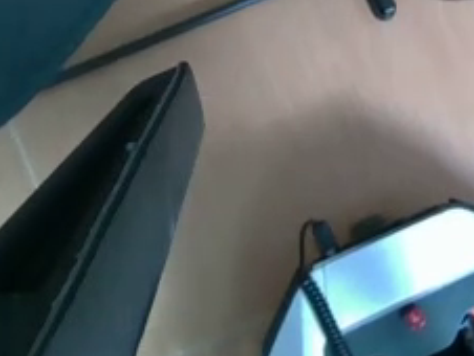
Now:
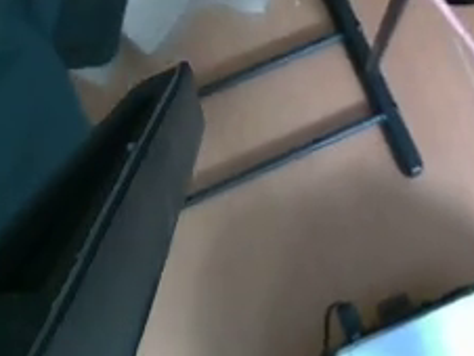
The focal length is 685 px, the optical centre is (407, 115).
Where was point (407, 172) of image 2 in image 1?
[380, 14]
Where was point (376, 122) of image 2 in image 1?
out of view
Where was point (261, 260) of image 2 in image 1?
[236, 94]
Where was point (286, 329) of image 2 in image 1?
[261, 160]
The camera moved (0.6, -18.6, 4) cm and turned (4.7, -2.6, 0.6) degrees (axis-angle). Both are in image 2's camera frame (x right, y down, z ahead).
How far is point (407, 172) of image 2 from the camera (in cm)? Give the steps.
Same point in image 1: (380, 14)
Lens distortion: small
Corrected for the turn = (380, 14) rotated by (-4.7, 2.6, -0.6) degrees = (410, 71)
Parallax in y = 71 - 172 = -101 px
Pixels from centre = 71 - 115 = -44 px
Depth = (focal length * move down - pixels from centre * move ahead) / parallax = (685 * (-18.6) - (-44) * 4) / (-101) = (-12741 - (-176)) / (-101) = -12565 / (-101) = 124.4 cm
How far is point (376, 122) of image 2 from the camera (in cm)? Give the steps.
Same point in image 1: out of view, so can't triangulate
Depth ≈ 124.6 cm
